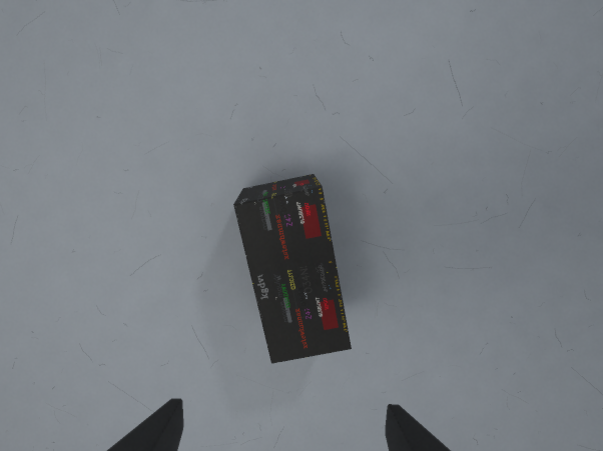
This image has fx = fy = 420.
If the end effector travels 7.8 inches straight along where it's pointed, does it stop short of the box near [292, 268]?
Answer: No.
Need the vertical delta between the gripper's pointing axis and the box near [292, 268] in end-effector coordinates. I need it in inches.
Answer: Up: 0.9 inches.
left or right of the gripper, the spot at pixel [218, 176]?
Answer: Left.
